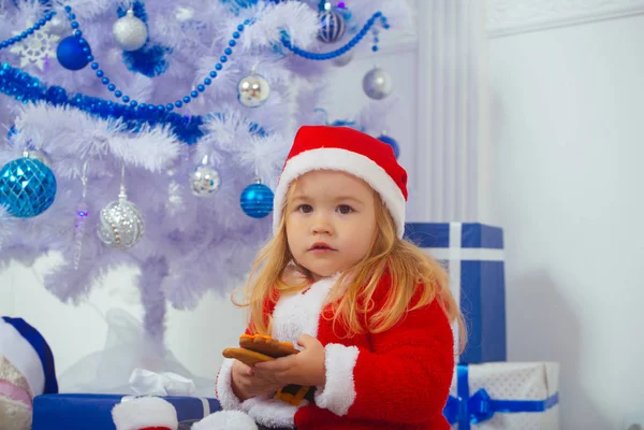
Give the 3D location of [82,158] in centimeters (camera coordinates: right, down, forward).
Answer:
(-53, -12, 148)

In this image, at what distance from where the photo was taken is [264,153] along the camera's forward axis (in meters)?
1.47

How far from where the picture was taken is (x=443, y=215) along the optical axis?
207 centimetres

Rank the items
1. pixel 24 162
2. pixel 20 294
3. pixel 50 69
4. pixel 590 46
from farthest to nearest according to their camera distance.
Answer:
pixel 20 294 → pixel 590 46 → pixel 50 69 → pixel 24 162

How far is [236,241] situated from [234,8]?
553 millimetres

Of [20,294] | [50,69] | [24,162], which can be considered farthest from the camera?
[20,294]

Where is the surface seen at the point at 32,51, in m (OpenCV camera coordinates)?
(-0.67, -0.38, 1.55)

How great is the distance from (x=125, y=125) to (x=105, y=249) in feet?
1.22

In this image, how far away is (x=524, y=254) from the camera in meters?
1.98

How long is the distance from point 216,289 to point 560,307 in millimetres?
971

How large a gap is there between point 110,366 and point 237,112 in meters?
0.75

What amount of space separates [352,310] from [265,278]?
0.21m

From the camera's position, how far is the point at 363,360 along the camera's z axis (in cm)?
87

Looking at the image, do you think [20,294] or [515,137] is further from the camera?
[20,294]

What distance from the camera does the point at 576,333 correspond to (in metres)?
1.87

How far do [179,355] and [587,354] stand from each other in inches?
51.0

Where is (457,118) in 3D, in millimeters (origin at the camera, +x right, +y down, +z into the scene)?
(418, -295, 2068)

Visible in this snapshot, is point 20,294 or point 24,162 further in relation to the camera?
point 20,294

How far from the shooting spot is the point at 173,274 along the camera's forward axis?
5.48 feet

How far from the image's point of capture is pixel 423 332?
911 millimetres

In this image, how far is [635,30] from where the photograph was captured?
6.03 ft

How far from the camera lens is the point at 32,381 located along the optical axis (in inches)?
52.9

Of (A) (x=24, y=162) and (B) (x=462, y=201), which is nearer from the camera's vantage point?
(A) (x=24, y=162)
